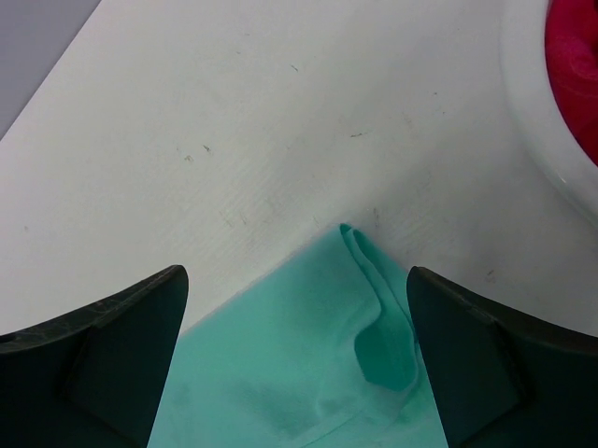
Q: Depth estimate for the crimson cloth at (574, 64), please.
A: around 104 mm
Q: From this vantage point, how far off is the mint cloth at (318, 373)?
A: around 212 mm
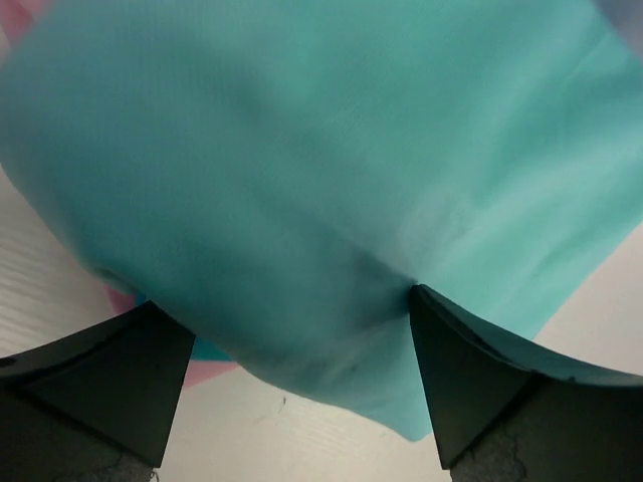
Q: Depth estimate for the spot at (67, 362), please.
A: around 75 mm
Q: From this vantage point, how far off is the spot at (499, 453)?
A: around 76 mm
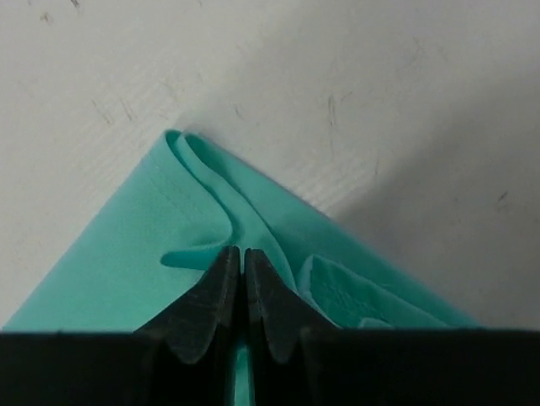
Q: Depth estimate for the mint-green t-shirt at (129, 254), please.
A: around 187 mm
Q: From this vantage point, how far off is the spot at (338, 85)?
A: around 166 mm
